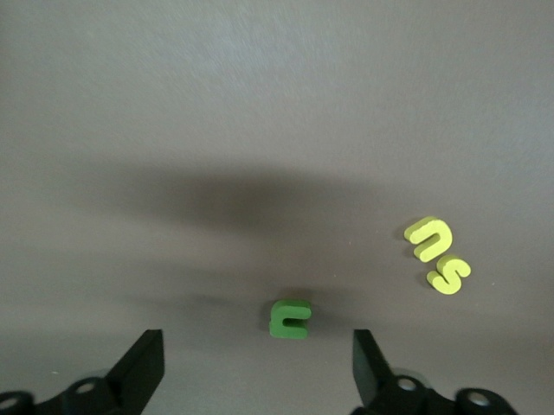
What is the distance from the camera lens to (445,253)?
21.4 cm

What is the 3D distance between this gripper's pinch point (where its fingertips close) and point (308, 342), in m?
0.069

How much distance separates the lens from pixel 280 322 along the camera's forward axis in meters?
0.208

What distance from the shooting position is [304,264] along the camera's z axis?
0.679 feet

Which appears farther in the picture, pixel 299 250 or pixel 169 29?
pixel 299 250

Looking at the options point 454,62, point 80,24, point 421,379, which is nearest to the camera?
point 80,24

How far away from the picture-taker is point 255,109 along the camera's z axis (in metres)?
0.182

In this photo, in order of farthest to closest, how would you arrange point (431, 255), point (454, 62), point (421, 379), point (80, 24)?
point (421, 379)
point (431, 255)
point (454, 62)
point (80, 24)

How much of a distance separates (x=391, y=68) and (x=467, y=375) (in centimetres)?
21.9

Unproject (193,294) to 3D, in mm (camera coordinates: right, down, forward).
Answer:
(-53, 51, 206)

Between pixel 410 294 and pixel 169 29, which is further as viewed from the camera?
pixel 410 294

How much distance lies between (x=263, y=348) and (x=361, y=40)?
19.4cm

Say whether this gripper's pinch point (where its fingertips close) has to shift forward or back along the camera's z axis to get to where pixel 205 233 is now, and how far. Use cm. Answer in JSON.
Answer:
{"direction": "forward", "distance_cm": 3.2}

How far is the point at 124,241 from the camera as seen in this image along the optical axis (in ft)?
0.635

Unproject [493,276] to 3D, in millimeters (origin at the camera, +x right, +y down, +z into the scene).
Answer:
(143, 43, 222)

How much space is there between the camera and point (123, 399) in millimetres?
113

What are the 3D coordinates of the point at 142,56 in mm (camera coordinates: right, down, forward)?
(-70, -79, 170)

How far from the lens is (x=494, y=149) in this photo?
199mm

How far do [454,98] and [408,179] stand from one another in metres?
0.052

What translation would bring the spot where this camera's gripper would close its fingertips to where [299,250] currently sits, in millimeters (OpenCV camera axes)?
(23, -38, 40)

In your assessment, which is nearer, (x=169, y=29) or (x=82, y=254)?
(x=169, y=29)

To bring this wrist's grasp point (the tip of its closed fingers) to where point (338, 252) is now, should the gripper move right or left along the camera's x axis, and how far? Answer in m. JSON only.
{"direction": "right", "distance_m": 0.047}

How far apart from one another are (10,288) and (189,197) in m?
0.119

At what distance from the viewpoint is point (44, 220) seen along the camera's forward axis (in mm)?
186

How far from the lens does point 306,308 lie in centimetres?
20.7

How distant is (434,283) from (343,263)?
6.0 cm

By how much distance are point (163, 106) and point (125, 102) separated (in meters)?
0.020
